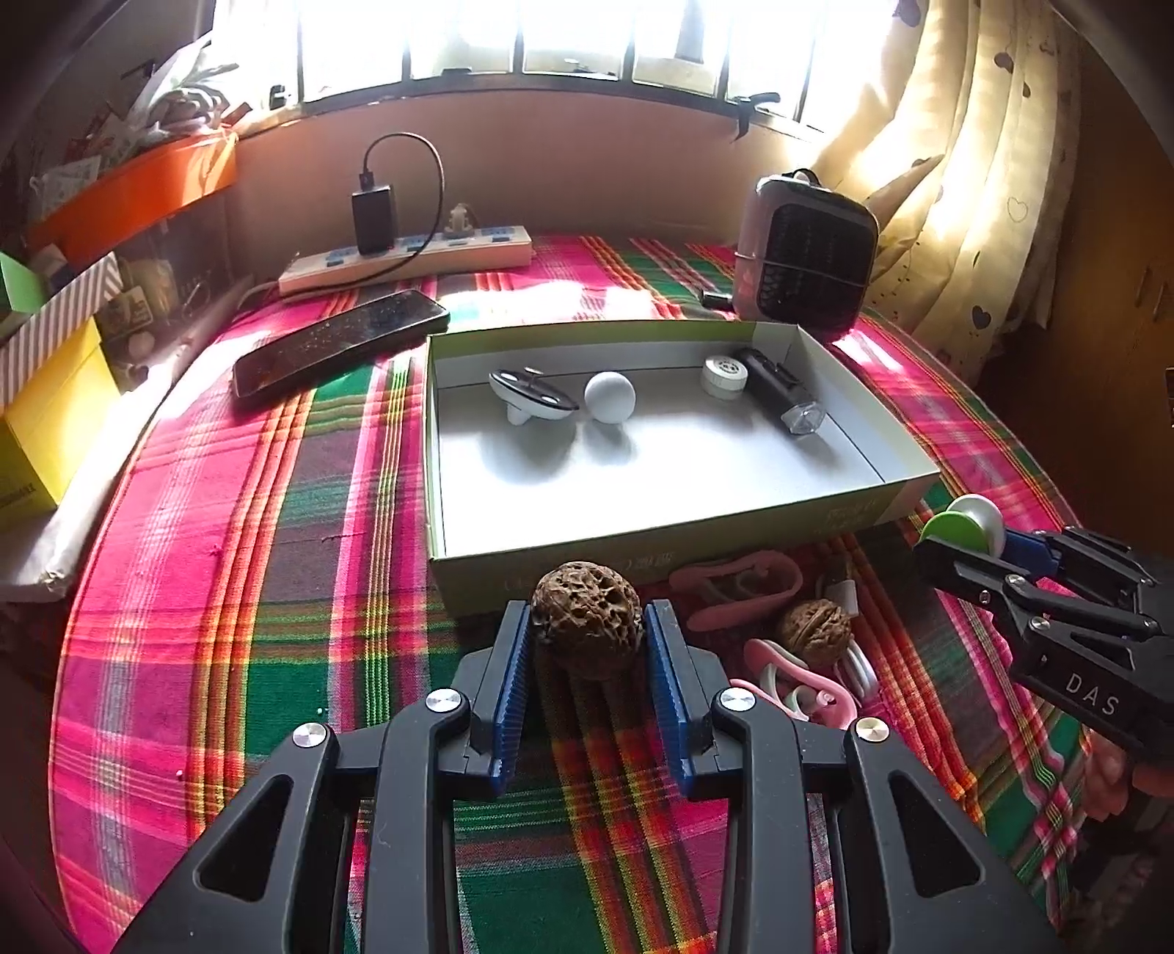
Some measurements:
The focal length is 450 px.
**Quick one: is the white ball located at 609,395 under 5 cm wide?**
yes

**What's the distance to the phone from the camera position? Roughly is fine. Reply in plain English.**
26 cm, roughly.

**I want to know how far the wrinkly brown walnut located at 585,610 is from the camera. Roughly is fine. Reply in plain English.**
The wrinkly brown walnut located at 585,610 sits about 11 cm away.

